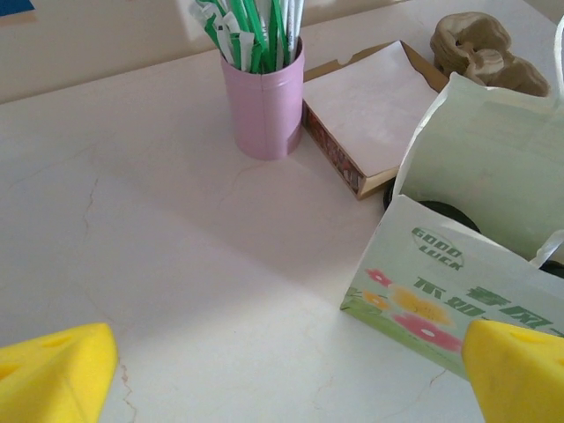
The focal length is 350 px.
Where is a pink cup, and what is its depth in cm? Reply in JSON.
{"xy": [265, 101], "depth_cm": 42.4}
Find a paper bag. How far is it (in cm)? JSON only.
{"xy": [485, 156], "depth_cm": 27.1}
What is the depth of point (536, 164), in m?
0.255
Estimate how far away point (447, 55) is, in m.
0.553
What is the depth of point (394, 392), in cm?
36.6
